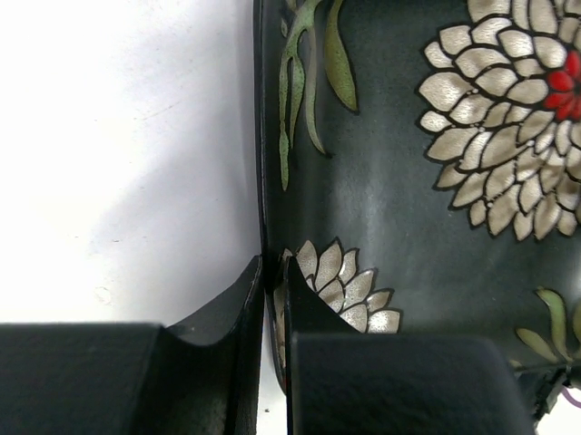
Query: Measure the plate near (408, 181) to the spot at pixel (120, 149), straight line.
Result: About 11.1 cm
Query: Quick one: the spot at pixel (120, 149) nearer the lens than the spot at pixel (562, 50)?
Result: Yes
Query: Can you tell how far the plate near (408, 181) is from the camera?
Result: About 15.0 cm
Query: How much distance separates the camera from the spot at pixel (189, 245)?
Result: About 12.9 cm
